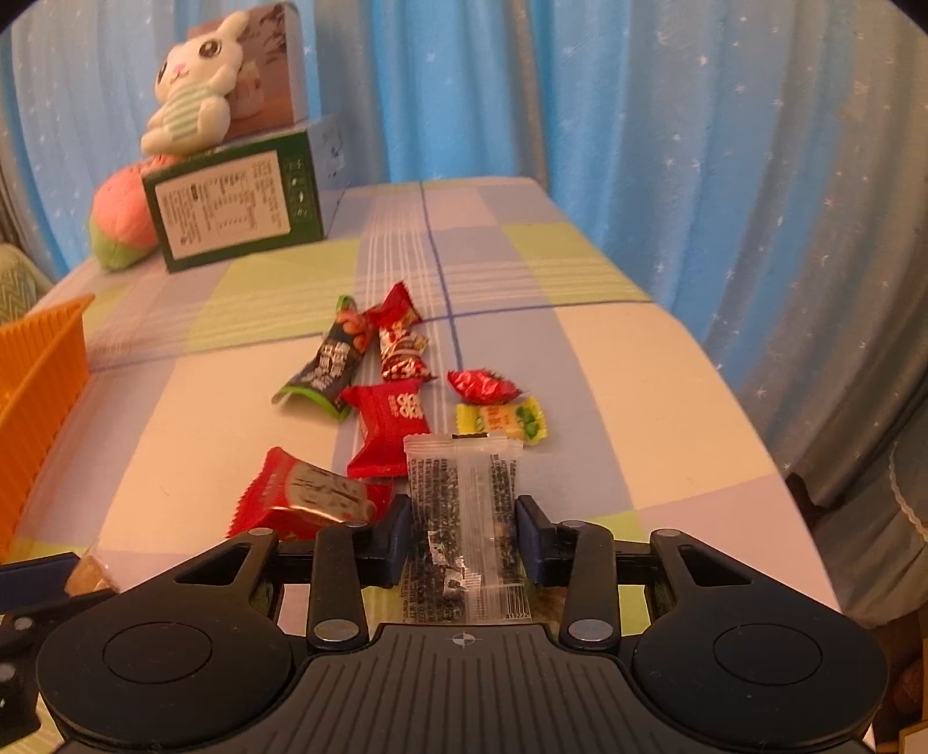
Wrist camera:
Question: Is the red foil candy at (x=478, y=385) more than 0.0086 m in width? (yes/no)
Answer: yes

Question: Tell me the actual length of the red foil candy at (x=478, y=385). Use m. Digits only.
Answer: 0.04

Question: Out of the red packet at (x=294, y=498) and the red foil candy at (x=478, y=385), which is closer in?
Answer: red packet

